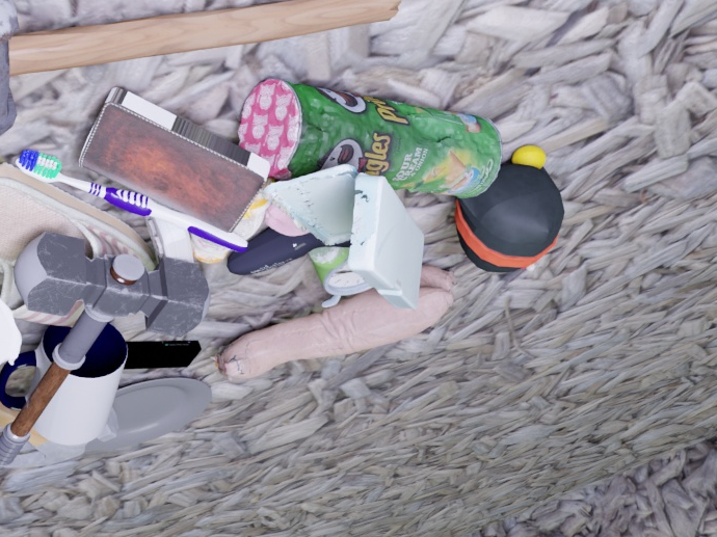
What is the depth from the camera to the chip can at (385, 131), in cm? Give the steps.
Opposite edges: (239, 122), (499, 169)
True size across the line of sight ≈ 20.7 cm
Size in the image = √((499 - 239)² + (169 - 122)²) = 264 px
Focal length ≈ 950 px
Distance from the camera = focal length · true size / size in the image = 950 · 20.7 / 264 = 74.5 cm
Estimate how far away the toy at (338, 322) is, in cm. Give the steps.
Opposite edges: (223, 375), (452, 288)
True size across the line of sight ≈ 26.2 cm
Size in the image = √((452 - 223)² + (375 - 288)²) = 245 px
Distance from the camera = focal length · true size / size in the image = 950 · 26.2 / 245 = 101.6 cm
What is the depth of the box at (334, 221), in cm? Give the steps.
Opposite edges: (274, 182), (416, 306)
True size across the line of sight ≈ 14.3 cm
Size in the image = √((416 - 274)² + (306 - 182)²) = 189 px
Distance from the camera = focal length · true size / size in the image = 950 · 14.3 / 189 = 71.9 cm
